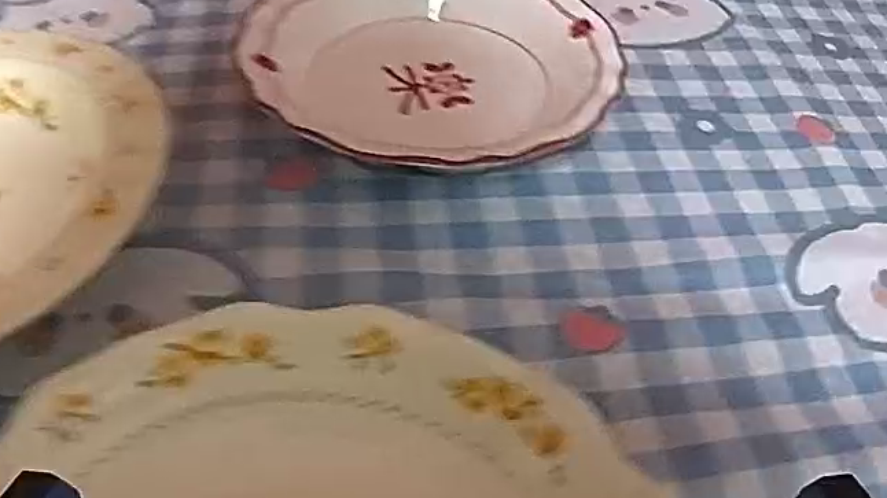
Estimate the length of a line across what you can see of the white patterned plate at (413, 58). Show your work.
Actual size ~ 17.6 cm
Edge pixels: (237, 40), (622, 81)
Apparent size = sqrt((622 - 237)**2 + (81 - 40)**2) = 387 px
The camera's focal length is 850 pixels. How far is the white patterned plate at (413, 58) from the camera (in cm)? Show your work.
Distance from the camera = focal length * actual size / apparent size = 850 * 17.6 / 387 = 38.7 cm
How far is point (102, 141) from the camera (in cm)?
33.0
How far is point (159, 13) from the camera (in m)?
0.452
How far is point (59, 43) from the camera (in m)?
0.367
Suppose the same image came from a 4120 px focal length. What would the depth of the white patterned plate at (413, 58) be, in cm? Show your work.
Distance from the camera = focal length * actual size / apparent size = 4120 * 17.6 / 387 = 187.4 cm
